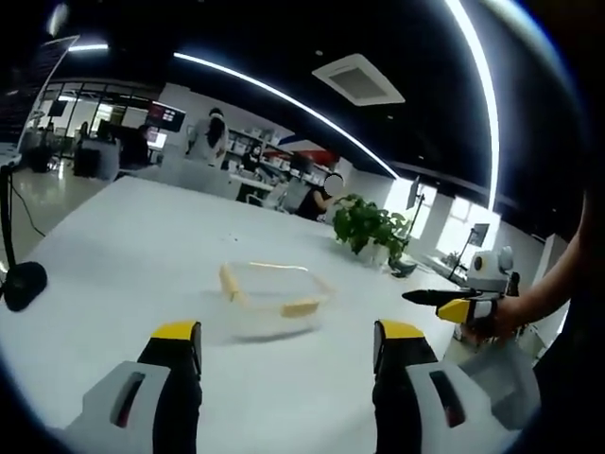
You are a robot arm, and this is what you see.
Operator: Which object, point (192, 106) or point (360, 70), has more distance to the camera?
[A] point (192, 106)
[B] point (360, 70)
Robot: [A]
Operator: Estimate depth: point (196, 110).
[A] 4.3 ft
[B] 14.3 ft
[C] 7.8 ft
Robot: [B]
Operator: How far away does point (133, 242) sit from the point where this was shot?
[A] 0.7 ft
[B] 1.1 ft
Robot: [B]
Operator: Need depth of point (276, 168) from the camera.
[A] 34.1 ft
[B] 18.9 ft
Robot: [B]
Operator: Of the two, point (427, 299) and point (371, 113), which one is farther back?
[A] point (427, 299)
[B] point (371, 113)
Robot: [B]
